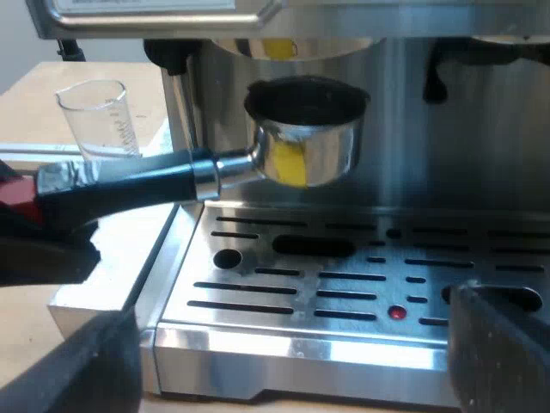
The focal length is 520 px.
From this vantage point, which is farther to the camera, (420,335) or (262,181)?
(262,181)

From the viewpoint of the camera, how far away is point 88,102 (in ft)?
1.44

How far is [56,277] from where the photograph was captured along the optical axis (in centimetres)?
25.2

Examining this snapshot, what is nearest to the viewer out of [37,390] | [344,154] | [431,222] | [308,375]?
[37,390]

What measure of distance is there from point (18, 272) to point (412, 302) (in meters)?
0.21

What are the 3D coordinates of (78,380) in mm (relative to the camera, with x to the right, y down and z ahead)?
(-30, 24, 77)

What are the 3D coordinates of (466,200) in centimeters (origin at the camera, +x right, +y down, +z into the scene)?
(12.5, -1.0, 36.1)

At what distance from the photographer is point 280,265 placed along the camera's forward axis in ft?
1.11

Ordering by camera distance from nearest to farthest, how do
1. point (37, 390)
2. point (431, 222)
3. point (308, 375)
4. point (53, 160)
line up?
point (37, 390)
point (308, 375)
point (431, 222)
point (53, 160)

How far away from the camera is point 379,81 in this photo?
315mm

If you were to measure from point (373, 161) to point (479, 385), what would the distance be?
0.27 m

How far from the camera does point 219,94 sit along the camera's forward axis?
1.102ft

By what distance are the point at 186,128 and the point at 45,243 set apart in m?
0.14

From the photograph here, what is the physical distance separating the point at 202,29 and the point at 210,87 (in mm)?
136

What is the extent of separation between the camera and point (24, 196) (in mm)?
241

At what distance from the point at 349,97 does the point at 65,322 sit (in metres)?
0.23

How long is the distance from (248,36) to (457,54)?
11.6 centimetres

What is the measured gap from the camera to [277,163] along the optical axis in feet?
0.82

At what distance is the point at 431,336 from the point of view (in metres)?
0.29

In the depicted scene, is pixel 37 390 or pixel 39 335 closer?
pixel 37 390

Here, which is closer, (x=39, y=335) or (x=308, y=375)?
(x=308, y=375)

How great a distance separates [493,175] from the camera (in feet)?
1.14

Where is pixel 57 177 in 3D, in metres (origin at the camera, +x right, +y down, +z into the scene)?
(-0.104, -0.018, 0.243)
